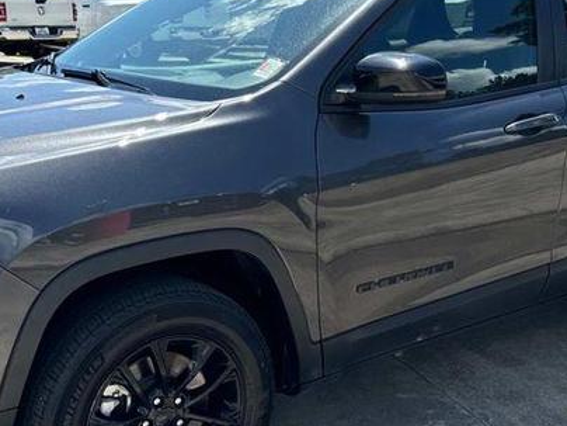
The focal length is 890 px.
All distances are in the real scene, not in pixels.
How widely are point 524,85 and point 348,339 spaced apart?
4.04 feet

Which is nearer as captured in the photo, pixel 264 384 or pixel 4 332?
pixel 4 332

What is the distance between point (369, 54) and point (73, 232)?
120 cm

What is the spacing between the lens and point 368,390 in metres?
3.76

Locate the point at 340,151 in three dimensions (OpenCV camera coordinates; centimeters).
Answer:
(18, -20, 282)

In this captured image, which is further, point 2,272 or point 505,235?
point 505,235

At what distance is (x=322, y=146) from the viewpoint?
279cm

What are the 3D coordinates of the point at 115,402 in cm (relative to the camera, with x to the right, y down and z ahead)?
(-49, 56, 260)

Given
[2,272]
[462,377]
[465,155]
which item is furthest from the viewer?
[462,377]

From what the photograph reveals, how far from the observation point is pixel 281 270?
274 cm

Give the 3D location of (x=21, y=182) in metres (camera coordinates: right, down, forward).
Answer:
(-0.69, -0.08, 2.32)

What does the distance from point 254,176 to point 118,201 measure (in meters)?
0.44

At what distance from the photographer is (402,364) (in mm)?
3996

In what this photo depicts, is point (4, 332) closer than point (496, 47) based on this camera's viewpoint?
Yes

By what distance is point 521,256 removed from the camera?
11.2ft

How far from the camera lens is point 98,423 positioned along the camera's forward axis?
2.53 metres

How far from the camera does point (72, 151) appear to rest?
245 cm

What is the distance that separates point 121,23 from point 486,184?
1.74 m

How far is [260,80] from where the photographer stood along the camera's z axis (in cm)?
287

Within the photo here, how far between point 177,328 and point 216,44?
118cm

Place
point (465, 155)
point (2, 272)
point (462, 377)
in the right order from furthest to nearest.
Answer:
point (462, 377) > point (465, 155) > point (2, 272)

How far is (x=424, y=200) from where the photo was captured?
9.92ft

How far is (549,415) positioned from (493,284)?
0.62m
